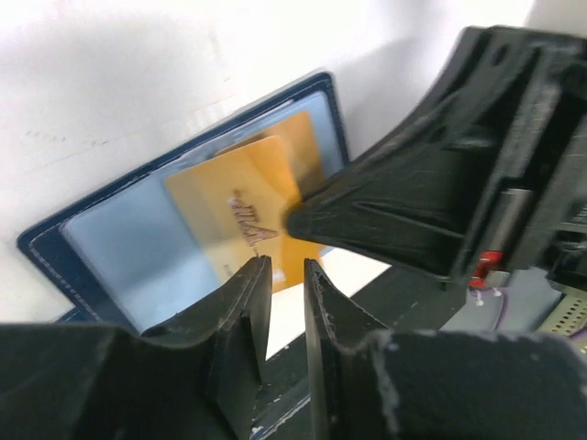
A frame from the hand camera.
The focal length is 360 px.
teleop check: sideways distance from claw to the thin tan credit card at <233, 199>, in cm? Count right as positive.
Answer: -2.5
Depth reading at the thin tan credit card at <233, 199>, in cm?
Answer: 16.8
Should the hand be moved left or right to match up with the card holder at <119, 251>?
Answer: left
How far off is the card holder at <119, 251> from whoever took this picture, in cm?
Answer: 15.1
